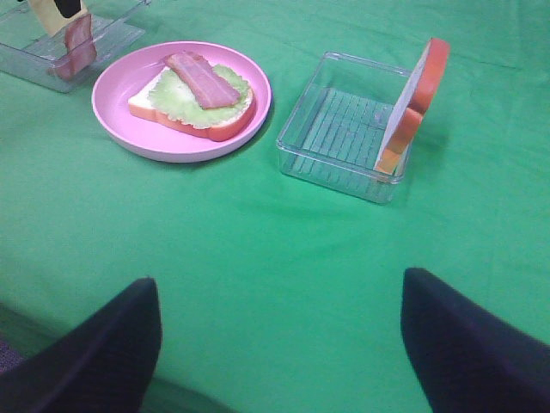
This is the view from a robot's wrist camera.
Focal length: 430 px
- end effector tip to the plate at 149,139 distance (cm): 40.5
